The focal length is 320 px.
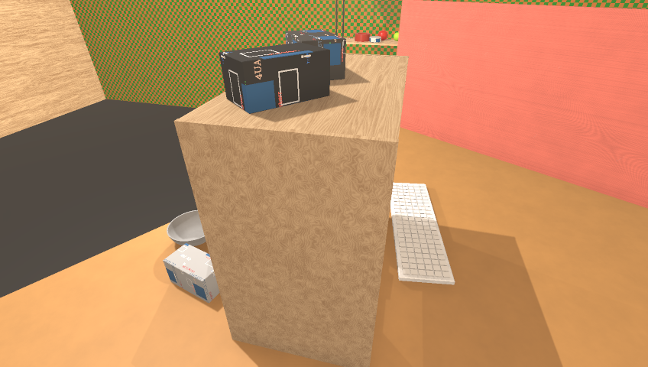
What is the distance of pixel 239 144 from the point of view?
403mm

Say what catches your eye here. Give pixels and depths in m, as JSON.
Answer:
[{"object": "keyboard", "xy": [418, 236], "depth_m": 0.899}, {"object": "bowl", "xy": [186, 229], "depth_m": 0.936}, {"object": "box", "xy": [275, 76], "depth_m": 0.427}]

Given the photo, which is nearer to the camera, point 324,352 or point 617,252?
point 324,352

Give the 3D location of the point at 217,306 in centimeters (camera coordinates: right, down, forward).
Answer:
(-24.0, 27.6, 72.7)

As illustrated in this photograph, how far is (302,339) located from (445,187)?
0.761 m

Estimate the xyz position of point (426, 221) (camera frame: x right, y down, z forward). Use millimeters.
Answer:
(303, 111, 951)

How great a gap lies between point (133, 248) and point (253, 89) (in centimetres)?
70.5

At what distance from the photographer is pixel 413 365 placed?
0.614 m

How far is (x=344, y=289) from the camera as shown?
19.57 inches

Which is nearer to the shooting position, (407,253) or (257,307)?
(257,307)

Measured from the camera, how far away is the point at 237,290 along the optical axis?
1.855 ft

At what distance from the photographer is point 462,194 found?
3.600 feet

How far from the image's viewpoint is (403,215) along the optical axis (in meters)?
0.973

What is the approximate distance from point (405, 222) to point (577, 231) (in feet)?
1.628

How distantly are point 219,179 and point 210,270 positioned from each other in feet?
1.184

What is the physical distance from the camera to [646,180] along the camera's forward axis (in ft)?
3.291

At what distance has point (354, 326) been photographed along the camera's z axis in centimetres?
54.0

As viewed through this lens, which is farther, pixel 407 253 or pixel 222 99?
pixel 407 253
